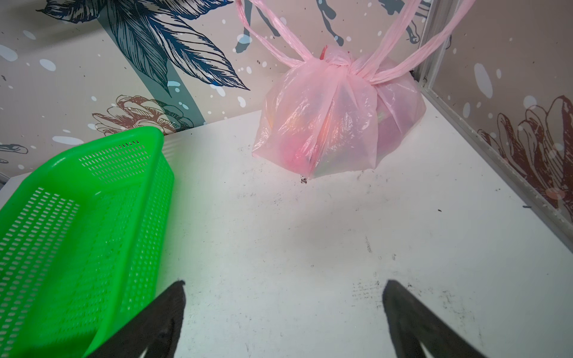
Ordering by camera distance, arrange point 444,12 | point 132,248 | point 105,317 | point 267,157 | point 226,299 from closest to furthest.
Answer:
point 105,317, point 132,248, point 226,299, point 267,157, point 444,12

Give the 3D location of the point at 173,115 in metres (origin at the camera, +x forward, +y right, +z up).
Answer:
(0.528, -0.294, 0.148)

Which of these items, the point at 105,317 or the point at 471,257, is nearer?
the point at 105,317

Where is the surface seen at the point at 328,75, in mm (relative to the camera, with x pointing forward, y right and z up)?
(301, 63, 140)

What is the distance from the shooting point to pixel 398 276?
0.841ft

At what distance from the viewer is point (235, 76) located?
0.479m

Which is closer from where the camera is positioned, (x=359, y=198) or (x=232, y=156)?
(x=359, y=198)

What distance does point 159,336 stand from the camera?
0.078 m

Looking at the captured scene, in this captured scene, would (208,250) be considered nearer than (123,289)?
No

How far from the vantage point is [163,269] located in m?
0.326

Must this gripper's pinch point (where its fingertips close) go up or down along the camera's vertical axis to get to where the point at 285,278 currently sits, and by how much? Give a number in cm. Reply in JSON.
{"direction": "down", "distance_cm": 8.4}

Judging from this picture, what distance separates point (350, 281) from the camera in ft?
0.865

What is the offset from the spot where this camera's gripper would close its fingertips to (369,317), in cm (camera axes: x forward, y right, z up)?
(14.5, 10.0, -10.7)

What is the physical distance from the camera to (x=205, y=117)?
21.30 inches

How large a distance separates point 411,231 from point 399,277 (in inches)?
2.51

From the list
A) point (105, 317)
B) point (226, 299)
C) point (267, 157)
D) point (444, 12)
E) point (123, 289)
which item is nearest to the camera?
point (105, 317)

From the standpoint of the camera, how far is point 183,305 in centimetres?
9.2

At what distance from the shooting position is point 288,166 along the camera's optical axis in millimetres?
343

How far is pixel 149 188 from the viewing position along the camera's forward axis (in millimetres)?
315

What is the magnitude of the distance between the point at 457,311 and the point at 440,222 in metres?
0.103

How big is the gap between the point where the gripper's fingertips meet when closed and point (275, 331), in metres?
0.202

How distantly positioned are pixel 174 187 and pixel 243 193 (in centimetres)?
16.1

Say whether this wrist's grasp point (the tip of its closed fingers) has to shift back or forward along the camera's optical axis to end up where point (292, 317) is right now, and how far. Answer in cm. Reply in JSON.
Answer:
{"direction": "forward", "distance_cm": 16.0}

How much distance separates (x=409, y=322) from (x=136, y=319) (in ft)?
0.323

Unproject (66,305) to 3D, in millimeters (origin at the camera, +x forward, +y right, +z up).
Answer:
(319, -350, -193)

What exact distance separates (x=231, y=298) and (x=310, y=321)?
0.368ft

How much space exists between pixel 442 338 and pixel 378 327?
0.213m
